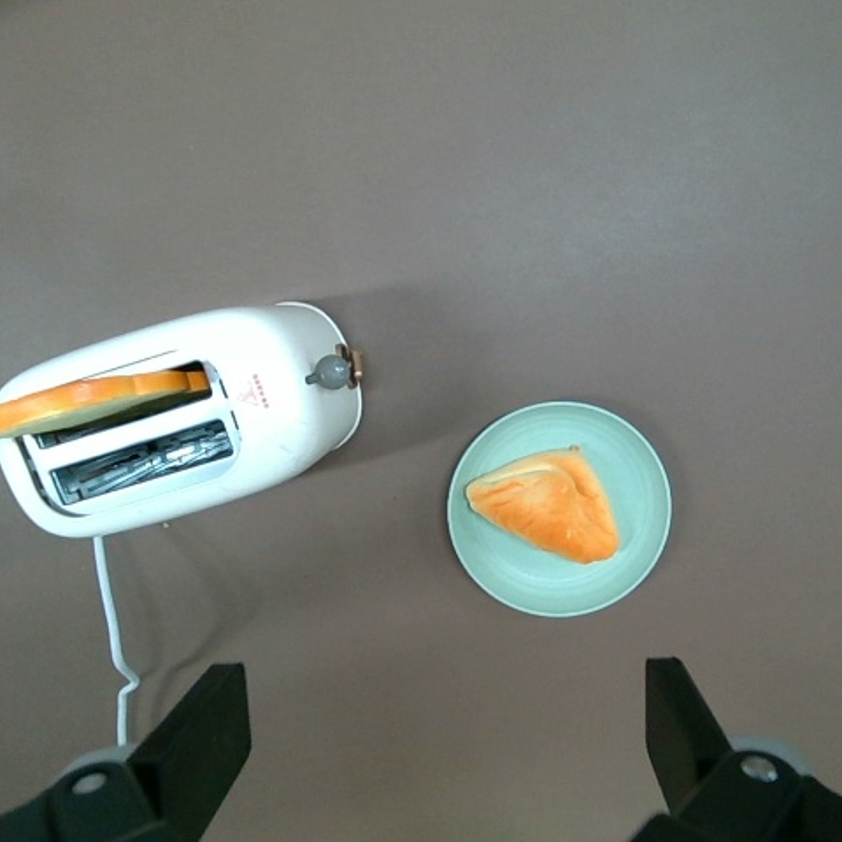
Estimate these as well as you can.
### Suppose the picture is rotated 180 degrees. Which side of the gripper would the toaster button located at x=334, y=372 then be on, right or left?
right

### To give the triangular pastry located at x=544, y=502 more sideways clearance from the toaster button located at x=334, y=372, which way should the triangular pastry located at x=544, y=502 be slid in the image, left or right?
right

